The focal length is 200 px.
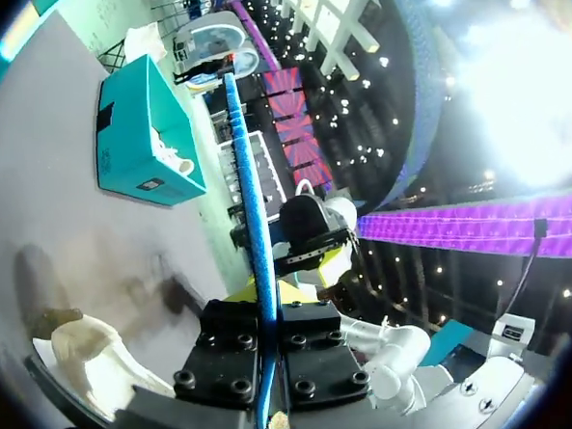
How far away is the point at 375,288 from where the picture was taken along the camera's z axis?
7331 millimetres

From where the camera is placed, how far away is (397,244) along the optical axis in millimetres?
5964

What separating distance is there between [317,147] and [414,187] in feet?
13.006

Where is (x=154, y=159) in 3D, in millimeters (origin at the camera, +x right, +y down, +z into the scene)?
(-223, -92, 287)

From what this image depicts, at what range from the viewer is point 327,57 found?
5.149 meters

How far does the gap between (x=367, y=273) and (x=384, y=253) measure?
1.373m

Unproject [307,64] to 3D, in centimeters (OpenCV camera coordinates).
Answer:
(88.7, -592.6, 644.8)

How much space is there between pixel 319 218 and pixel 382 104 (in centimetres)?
584.5

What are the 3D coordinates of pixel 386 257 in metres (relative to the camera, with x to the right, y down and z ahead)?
(3.615, 1.583, 6.629)

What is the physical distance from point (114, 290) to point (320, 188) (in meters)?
7.750

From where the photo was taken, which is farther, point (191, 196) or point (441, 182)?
point (441, 182)

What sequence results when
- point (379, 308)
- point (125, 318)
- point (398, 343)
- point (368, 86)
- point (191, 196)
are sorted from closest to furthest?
point (125, 318) < point (398, 343) < point (191, 196) < point (368, 86) < point (379, 308)

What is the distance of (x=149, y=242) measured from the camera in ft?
1.349

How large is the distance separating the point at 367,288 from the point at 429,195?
463.9 centimetres

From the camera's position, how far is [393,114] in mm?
4366

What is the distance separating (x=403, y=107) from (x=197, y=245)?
536.3cm

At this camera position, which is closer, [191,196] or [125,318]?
[125,318]

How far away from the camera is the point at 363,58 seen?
4.323 m

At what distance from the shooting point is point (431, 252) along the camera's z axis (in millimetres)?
4667

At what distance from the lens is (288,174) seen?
7.474 metres

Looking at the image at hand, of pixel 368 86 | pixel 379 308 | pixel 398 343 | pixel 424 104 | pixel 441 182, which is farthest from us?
pixel 379 308

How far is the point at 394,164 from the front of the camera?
188.60 inches

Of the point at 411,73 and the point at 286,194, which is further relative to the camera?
the point at 286,194
